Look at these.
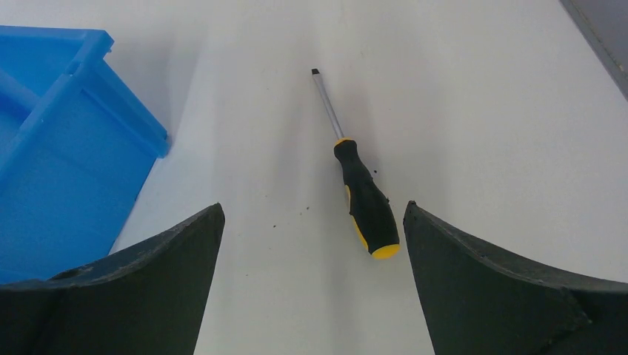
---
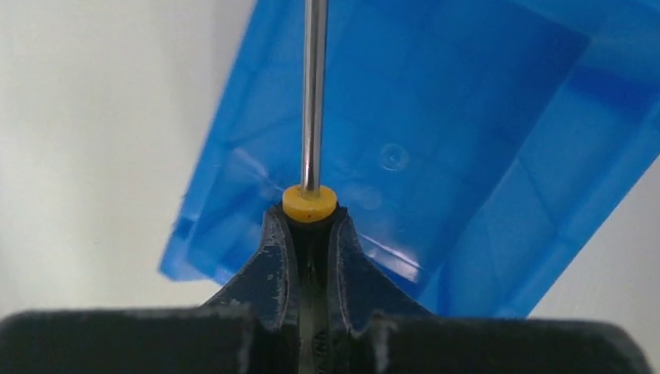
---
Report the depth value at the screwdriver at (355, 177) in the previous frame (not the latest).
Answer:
Close to 24.3 centimeters.
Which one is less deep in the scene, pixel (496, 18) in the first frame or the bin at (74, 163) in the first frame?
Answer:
Going with the bin at (74, 163) in the first frame.
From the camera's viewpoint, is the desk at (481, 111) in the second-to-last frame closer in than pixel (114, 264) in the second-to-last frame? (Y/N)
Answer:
N
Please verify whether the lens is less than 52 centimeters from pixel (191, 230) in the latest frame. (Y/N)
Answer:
Y
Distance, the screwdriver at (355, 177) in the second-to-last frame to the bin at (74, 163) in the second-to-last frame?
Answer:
Around 19.8 centimeters.
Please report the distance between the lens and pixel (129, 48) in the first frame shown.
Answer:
About 39.3 centimeters.
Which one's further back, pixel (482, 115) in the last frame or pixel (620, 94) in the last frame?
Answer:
Probably pixel (482, 115) in the last frame.
